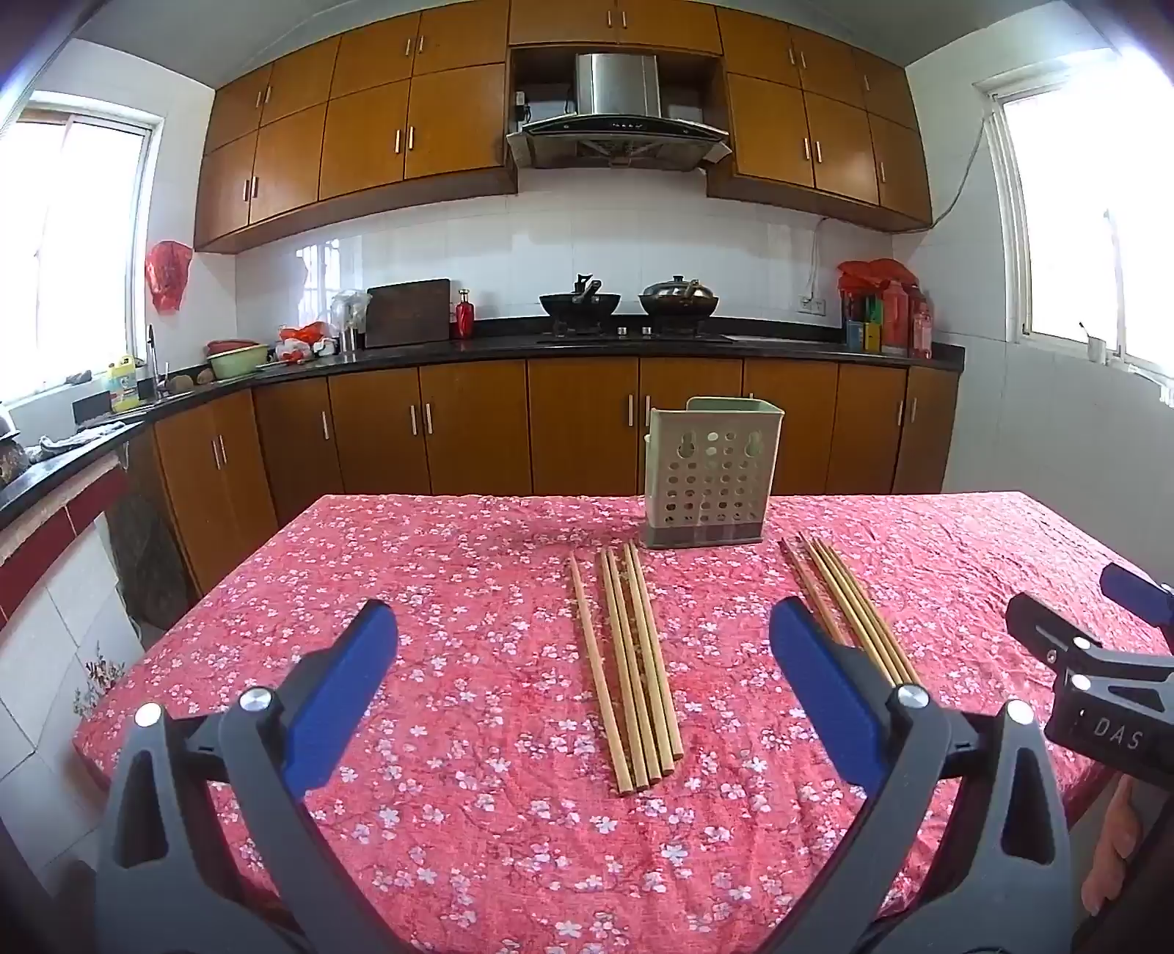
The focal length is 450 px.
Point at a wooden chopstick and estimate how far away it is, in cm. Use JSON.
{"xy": [585, 614], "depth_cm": 33.8}
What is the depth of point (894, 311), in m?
1.55
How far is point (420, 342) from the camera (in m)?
1.83
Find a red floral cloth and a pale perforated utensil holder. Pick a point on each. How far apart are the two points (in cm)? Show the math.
Red floral cloth: pixel (470, 806), depth ~ 18.1 cm
Pale perforated utensil holder: pixel (711, 455), depth ~ 40.9 cm
Difference across the image ~ 25.9 cm
Depth difference = 40.9 - 18.1 = 22.8 cm
Total distance = sqrt(difference across the image**2 + depth difference**2) = sqrt(25.9**2 + 22.8**2) = 34.5 cm
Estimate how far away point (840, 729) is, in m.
0.07
